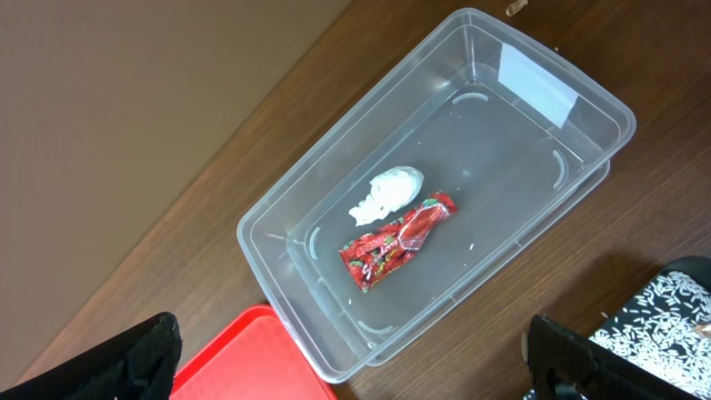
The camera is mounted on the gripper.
| camera depth of the spot at pixel (213, 327) | 0.472 m |
| the black tray at (692, 272) depth | 0.299 m |
| the spot at pixel (272, 263) observed depth | 0.388 m |
| camera depth of the spot at pixel (624, 40) | 0.367 m |
